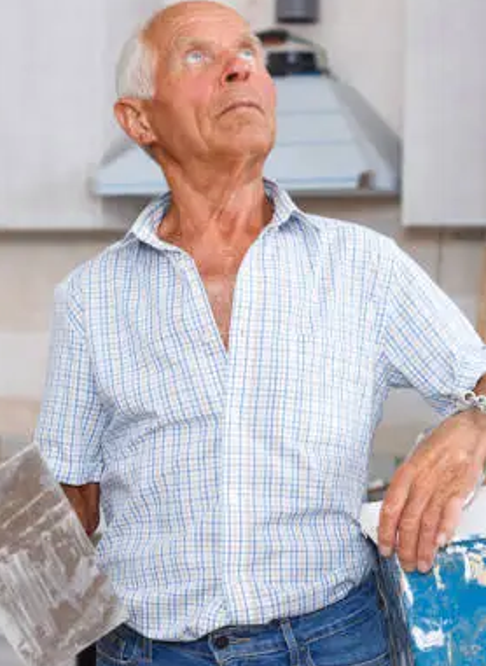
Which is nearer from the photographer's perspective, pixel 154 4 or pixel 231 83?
pixel 231 83

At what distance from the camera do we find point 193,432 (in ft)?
4.64

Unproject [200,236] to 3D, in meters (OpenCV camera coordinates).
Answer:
(-0.05, -0.11, 1.52)

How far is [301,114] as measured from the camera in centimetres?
300

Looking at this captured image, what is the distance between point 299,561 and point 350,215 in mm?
2032

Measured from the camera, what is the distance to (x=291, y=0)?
10.7ft

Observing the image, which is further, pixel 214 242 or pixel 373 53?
pixel 373 53

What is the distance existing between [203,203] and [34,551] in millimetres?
420

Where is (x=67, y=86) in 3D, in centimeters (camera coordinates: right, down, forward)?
(-41, -58, 328)

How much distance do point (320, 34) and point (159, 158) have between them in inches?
74.6

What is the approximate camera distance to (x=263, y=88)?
1499mm

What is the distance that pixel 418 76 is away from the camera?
292 cm

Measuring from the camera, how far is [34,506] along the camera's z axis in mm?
1408

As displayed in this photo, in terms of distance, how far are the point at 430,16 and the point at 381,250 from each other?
1547 millimetres

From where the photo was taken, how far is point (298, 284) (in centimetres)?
146

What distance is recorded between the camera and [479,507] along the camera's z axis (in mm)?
1500

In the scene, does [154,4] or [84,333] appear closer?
[84,333]

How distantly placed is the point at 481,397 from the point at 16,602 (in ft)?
1.72

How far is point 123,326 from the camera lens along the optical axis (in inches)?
58.6

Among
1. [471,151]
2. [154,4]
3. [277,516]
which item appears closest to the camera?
[277,516]

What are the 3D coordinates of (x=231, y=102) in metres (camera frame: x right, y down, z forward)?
(-0.01, -0.24, 1.47)

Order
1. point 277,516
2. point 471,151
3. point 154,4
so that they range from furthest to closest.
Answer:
point 154,4, point 471,151, point 277,516

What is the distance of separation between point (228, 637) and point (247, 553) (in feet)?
0.28
